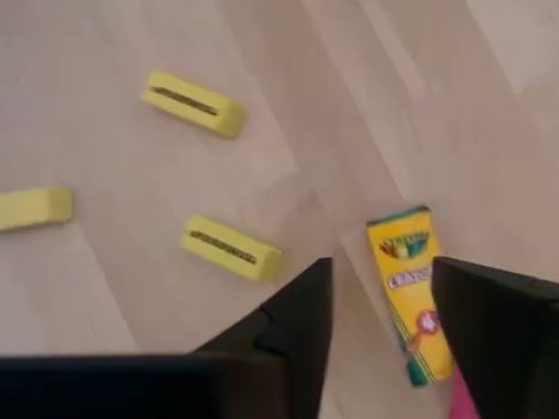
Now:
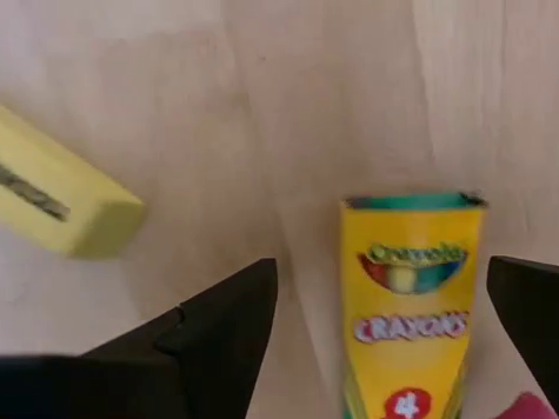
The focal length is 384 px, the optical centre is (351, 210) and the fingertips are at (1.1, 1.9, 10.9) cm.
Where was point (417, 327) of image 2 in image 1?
[418, 275]
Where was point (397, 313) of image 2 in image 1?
[406, 270]
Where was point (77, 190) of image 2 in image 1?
[258, 250]
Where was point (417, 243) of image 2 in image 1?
[403, 233]
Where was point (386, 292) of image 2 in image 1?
[397, 261]
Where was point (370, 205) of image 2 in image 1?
[379, 222]
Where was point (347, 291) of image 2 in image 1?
[379, 264]
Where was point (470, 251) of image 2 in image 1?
[429, 232]
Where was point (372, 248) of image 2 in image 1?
[384, 241]
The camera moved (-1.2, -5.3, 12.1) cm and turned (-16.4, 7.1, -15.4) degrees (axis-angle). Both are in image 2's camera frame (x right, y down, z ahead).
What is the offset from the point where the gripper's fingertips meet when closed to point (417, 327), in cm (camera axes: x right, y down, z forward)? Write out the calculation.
In image 1: (418, 275)
Lens distortion: small
Corrected for the turn = (418, 275) rotated by (16.4, -7.1, 15.4) degrees = (365, 174)
Parallax in y = 174 - 327 = -153 px
Pixels from centre = 174 - 210 = -36 px
Depth = (focal length · move down - pixels from centre · move ahead) / parallax = (384 · (-5.3) - (-36) · 12.1) / (-153) = (-2035.2 - (-435.6)) / (-153) = -1599.6 / (-153) = 10.5 cm
Right of the camera = (x - centre x) · depth / focal length = (417 - 351) · 10.5 / 384 = 1.8 cm
Down from the camera = (y - centre y) · depth / focal length = (327 - 210) · 10.5 / 384 = 3.2 cm
Offset = (right, down, depth) - fingertips = (1.8, 3.2, 10.5) - (1.1, 1.9, 10.9) = (0.7, 1.3, -0.4) cm
Between the fingers? maybe
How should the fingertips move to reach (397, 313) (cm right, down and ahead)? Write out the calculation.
In image 1: (406, 270)
Lens distortion: small
Corrected for the turn = (406, 270) rotated by (16.4, -7.1, 15.4) degrees = (355, 166)
Parallax in y = 166 - 313 = -147 px
Pixels from centre = 166 - 210 = -44 px
Depth = (focal length · move down - pixels from centre · move ahead) / parallax = (384 · (-5.3) - (-44) · 12.1) / (-147) = (-2035.2 - (-532.4)) / (-147) = -1502.8 / (-147) = 10.2 cm
Right of the camera = (x - centre x) · depth / focal length = (397 - 351) · 10.2 / 384 = 1.2 cm
Down from the camera = (y - centre y) · depth / focal length = (313 - 210) · 10.2 / 384 = 2.7 cm
Offset = (right, down, depth) - fingertips = (1.2, 2.7, 10.2) - (1.1, 1.9, 10.9) = (0.1, 0.8, -0.7) cm
Between the fingers? yes
